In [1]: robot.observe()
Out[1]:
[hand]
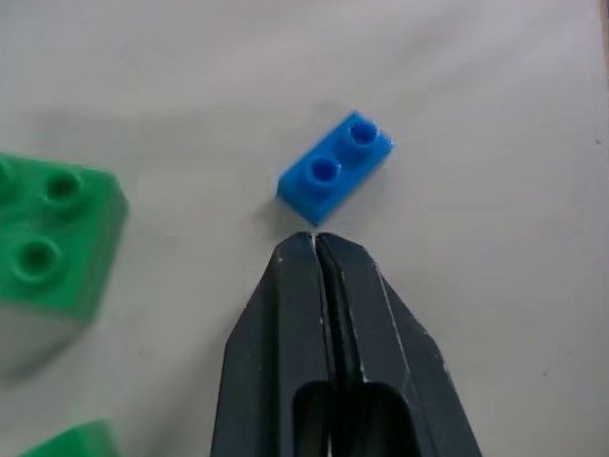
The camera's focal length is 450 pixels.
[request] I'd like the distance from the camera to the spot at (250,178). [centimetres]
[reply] approx. 12.2 centimeters
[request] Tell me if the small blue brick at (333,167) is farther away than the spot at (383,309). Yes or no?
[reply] yes
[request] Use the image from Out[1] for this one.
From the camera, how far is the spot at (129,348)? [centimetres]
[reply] approx. 10.0 centimeters
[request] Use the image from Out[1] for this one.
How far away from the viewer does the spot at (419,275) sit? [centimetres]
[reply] approx. 11.4 centimeters
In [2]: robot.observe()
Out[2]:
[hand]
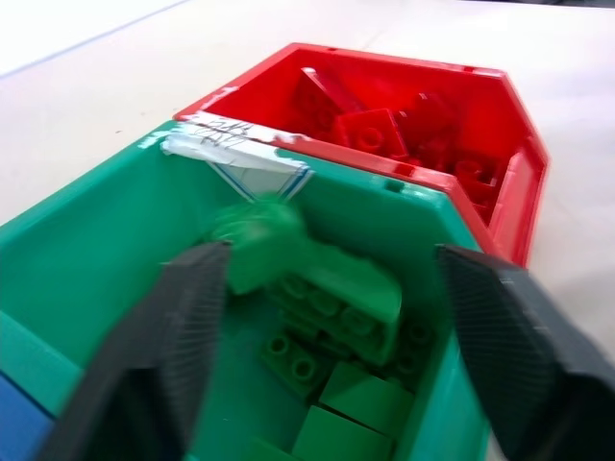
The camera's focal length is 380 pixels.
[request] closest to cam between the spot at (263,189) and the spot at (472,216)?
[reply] the spot at (472,216)
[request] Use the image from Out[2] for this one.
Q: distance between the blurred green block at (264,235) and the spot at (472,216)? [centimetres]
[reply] approx. 7.9 centimeters
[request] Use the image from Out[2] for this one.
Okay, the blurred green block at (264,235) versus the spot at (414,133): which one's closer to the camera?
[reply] the blurred green block at (264,235)
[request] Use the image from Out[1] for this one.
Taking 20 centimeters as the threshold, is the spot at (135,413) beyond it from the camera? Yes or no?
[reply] no
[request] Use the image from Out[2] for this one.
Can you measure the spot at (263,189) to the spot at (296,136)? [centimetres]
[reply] approx. 2.8 centimeters
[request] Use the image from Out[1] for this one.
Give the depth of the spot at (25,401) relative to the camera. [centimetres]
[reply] approx. 9.4 centimeters
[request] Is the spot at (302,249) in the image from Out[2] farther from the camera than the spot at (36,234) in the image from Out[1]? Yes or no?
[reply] yes
